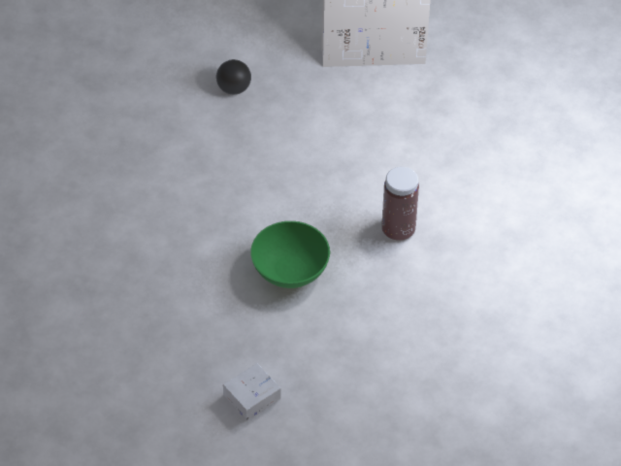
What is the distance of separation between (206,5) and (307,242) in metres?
0.639

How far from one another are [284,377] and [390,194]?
373 millimetres

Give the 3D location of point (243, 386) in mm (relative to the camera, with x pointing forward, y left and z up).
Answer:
(3504, 113, -257)

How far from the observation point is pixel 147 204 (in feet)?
12.432

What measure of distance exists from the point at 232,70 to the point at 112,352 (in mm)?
635

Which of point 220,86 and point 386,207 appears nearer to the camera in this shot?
point 386,207

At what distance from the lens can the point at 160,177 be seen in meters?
3.830

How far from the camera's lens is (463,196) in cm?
380.8

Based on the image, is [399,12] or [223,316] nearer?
[223,316]

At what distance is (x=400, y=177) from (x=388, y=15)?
0.400 meters

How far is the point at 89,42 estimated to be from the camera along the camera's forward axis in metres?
4.041

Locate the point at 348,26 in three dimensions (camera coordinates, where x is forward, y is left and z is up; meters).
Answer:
(3.923, -0.072, 0.386)

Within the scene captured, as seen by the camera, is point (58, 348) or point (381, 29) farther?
point (381, 29)

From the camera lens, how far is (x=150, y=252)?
3.720 m

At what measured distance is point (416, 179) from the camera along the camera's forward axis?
143.64 inches

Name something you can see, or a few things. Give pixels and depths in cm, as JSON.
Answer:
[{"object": "jar", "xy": [400, 203], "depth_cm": 365.5}]

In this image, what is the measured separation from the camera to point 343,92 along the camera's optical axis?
3.965m

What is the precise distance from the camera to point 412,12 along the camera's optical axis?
3.902 m
